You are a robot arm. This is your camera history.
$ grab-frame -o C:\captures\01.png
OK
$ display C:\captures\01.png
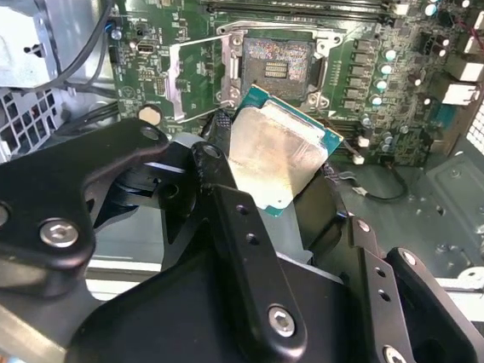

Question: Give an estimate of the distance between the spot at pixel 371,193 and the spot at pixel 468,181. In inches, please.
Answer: 3.0 in

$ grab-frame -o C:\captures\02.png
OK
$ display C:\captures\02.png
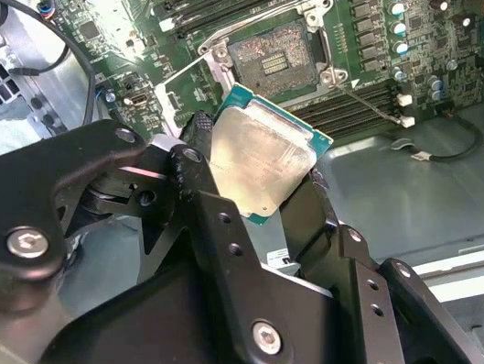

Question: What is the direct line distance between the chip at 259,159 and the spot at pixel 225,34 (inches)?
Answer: 6.1 in

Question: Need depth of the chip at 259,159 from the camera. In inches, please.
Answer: 5.6 in

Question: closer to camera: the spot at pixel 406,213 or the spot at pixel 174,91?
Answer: the spot at pixel 406,213

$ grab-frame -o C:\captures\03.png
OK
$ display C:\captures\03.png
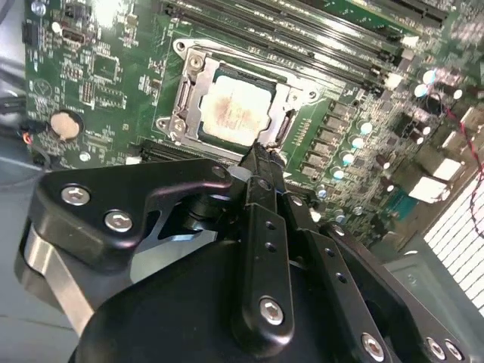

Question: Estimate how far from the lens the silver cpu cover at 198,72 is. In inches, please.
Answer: 7.8 in

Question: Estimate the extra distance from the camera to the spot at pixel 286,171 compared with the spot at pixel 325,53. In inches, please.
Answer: 1.8 in

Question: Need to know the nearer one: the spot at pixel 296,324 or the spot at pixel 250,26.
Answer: the spot at pixel 296,324

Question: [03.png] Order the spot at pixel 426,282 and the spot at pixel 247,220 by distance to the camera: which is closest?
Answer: the spot at pixel 247,220

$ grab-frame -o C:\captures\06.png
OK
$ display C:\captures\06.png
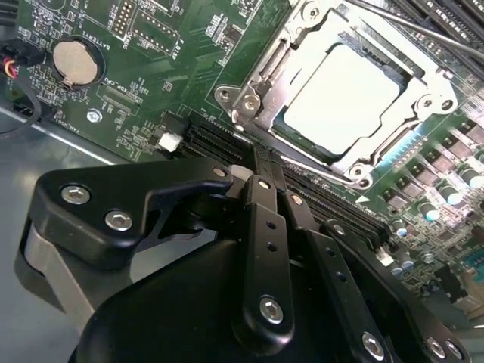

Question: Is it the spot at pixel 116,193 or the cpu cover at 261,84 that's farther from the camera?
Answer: the cpu cover at 261,84

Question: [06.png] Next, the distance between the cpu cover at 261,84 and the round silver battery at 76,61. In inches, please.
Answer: 3.4 in

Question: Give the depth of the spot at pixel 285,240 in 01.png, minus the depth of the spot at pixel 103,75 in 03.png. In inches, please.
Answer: 2.2 in

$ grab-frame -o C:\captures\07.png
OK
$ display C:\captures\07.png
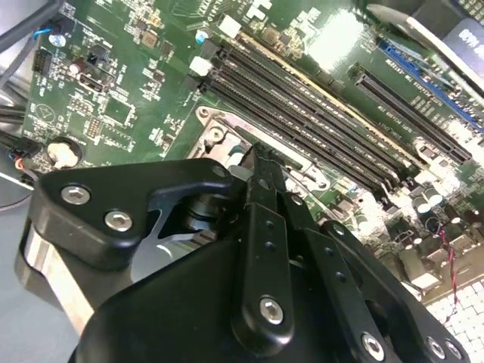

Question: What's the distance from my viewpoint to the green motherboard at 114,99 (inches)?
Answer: 7.1 in

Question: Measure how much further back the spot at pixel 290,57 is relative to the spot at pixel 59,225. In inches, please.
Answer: 3.7 in

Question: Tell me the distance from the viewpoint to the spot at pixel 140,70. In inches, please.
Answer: 6.7 in

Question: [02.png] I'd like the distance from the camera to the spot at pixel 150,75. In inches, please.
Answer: 11.3 in

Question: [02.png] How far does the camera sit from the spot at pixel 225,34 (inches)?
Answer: 10.3 in

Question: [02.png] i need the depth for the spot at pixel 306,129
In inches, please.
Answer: 5.5 in

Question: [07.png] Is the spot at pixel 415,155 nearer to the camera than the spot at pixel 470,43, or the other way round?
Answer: the spot at pixel 470,43

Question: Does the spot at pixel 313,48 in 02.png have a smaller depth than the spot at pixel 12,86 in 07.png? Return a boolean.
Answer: false

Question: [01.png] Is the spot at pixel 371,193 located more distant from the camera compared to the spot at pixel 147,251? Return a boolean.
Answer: true

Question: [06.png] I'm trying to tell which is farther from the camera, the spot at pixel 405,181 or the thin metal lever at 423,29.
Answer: the spot at pixel 405,181

